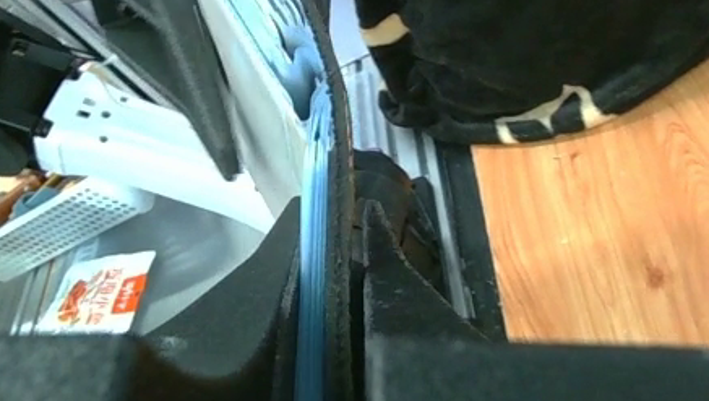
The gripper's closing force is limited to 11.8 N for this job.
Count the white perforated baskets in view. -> One
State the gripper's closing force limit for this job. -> 11.8 N
The packet at pixel (99, 291) and pixel (317, 314): distance? Roughly is fine. -> 79 centimeters
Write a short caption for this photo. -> Gripper holding a dark-edged item with light blue layers
Which has the larger depth value, pixel (221, 336) or the packet at pixel (99, 291)? -> the packet at pixel (99, 291)
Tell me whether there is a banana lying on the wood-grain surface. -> No, there is no banana on the wood-grain surface.
Find the depth of pixel (687, 13). Roughly is fine. -> 51 centimeters
